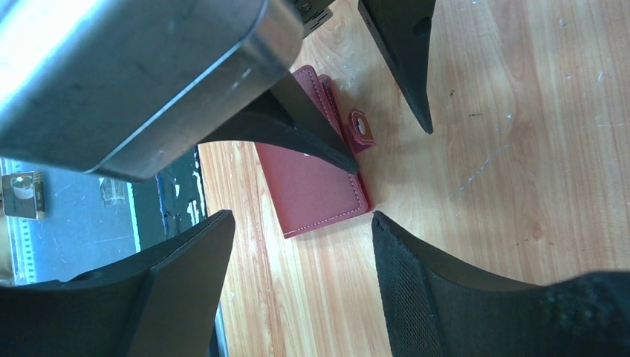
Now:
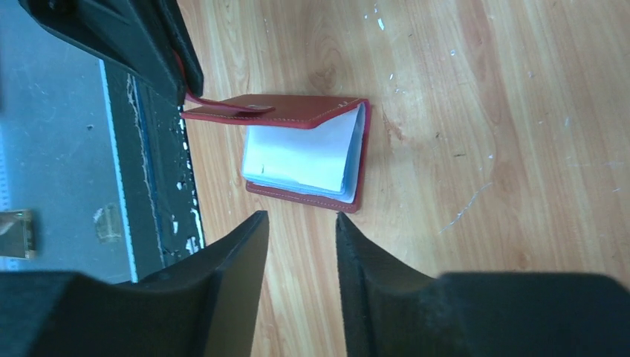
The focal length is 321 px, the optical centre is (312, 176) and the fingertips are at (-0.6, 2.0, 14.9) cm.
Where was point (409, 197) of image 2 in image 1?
[418, 160]
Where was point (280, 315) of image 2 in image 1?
[277, 281]
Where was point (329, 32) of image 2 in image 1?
out of view
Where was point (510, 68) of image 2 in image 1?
[539, 16]
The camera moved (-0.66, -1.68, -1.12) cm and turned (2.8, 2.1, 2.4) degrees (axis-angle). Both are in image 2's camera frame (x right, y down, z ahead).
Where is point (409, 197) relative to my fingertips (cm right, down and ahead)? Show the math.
Same point in image 1: (418, 160)
Lens distortion: small
Without the rotation = (418, 160) rotated by (-2.8, -2.1, -2.4) degrees = (405, 172)
Disparity in y = 172 - 197 = -25 px
Pixels from centre = 172 - 176 = -4 px
Depth = (focal length * move down - pixels from centre * move ahead) / disparity = (321 * (-1.68) - (-4) * (-1.12)) / (-25) = (-539.28 - 4.48) / (-25) = -543.76 / (-25) = 21.8 cm
Right of the camera = (x - centre x) * depth / focal length = (409 - 312) * 21.8 / 321 = 6.6 cm
Down from the camera = (y - centre y) * depth / focal length = (197 - 176) * 21.8 / 321 = 1.4 cm
From the fingertips = (right, down, depth) - fingertips = (6.6, 1.4, 21.8) - (-0.6, 2.0, 14.9) = (7.2, -0.6, 6.9) cm
Between the fingers? no
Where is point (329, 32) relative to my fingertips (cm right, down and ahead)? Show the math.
Same point in image 1: out of view, so can't triangulate
Depth ≈ 24.1 cm
Right of the camera = (x - centre x) * depth / focal length = (329 - 312) * 24.1 / 321 = 1.3 cm
Down from the camera = (y - centre y) * depth / focal length = (32 - 176) * 24.1 / 321 = -10.8 cm
From the fingertips = (right, down, depth) - fingertips = (1.3, -10.8, 24.1) - (-0.6, 2.0, 14.9) = (1.9, -12.8, 9.2) cm
Between the fingers? no
